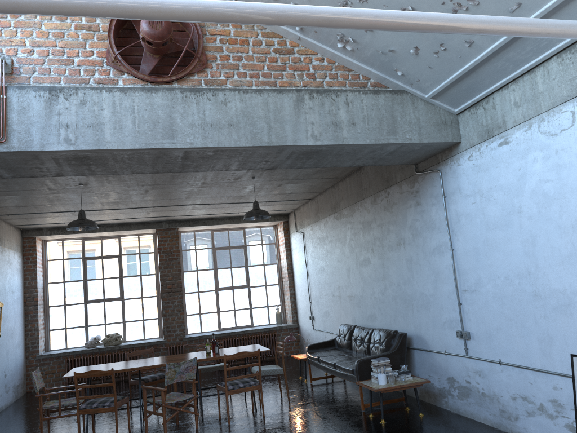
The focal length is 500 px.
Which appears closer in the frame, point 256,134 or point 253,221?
point 256,134

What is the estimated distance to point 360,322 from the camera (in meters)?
9.56

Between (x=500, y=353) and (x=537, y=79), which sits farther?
(x=500, y=353)

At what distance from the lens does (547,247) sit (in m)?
4.92

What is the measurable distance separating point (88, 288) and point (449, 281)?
10049 millimetres

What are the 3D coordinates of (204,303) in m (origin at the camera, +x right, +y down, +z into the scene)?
(-2.34, 2.44, 13.99)

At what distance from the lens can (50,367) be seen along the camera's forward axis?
12064 mm

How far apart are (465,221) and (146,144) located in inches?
153

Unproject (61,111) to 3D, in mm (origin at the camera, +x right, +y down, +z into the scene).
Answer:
(-2274, -1048, 5011)

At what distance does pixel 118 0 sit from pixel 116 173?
4265 mm

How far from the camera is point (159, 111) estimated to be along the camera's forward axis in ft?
17.3

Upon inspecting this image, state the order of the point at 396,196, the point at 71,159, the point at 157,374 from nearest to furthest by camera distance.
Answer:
the point at 71,159
the point at 396,196
the point at 157,374

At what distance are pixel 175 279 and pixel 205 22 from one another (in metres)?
11.5

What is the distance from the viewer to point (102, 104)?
513cm

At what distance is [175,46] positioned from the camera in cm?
565

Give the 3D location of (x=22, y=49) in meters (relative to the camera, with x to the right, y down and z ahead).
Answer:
(-2.72, -1.70, 5.11)

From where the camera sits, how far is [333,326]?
11.0 meters

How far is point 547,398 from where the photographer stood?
5038mm

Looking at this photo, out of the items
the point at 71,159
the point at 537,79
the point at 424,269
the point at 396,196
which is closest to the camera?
the point at 537,79

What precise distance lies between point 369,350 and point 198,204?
5150 millimetres

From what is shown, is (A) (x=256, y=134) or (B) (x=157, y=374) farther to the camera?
(B) (x=157, y=374)

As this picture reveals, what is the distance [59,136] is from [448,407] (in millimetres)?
5884

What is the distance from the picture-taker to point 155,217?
40.7 feet
